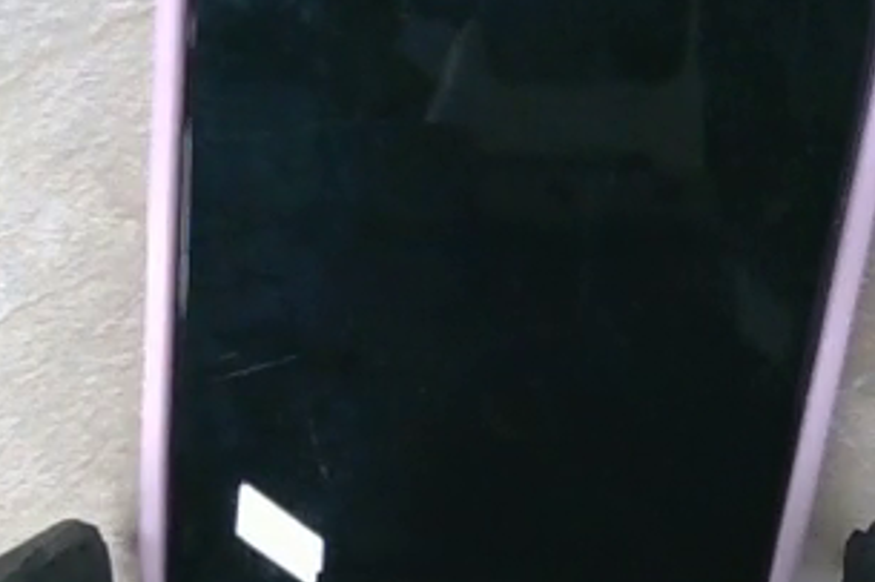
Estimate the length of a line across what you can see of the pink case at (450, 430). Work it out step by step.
Actual size ≈ 7.6 cm
Opposite edges: (145, 391), (819, 479)
Size in pixels = √((819 - 145)² + (479 - 391)²) = 680 px
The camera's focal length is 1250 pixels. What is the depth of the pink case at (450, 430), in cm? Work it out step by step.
Distance = focal length · actual size / size in pixels = 1250 · 7.6 / 680 = 14.0 cm
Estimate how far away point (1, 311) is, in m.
0.15
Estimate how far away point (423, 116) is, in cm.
12.8
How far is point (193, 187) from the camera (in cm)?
13.1
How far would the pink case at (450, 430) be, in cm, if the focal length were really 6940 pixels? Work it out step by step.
Distance = focal length · actual size / size in pixels = 6940 · 7.6 / 680 = 77.6 cm
